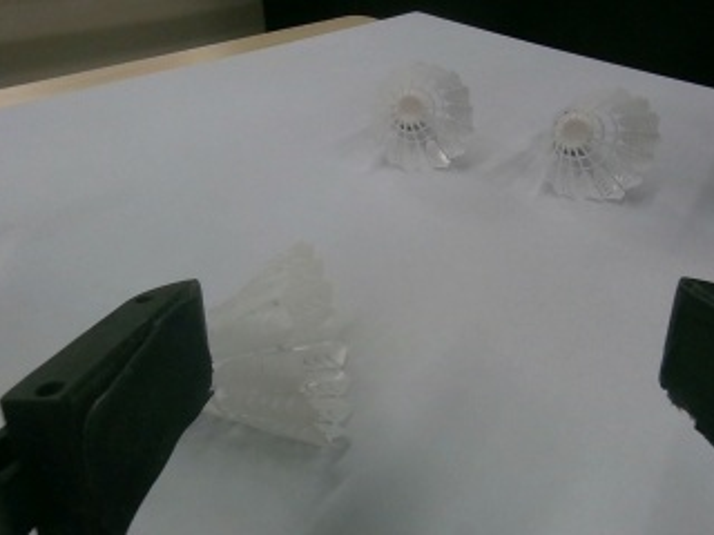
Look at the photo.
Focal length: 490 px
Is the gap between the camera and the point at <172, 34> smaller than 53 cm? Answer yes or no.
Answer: no
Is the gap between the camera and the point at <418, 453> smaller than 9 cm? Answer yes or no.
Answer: no
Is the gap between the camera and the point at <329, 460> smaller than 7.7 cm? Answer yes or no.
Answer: no
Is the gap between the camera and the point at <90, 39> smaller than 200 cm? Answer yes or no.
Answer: yes
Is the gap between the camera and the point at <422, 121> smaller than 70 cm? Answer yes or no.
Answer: yes
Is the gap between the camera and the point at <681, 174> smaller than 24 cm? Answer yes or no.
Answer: no
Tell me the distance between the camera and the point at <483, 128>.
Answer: The depth of the point at <483, 128> is 34.5 cm.
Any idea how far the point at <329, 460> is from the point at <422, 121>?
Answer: The estimated distance from the point at <422, 121> to the point at <329, 460> is 22.1 cm.
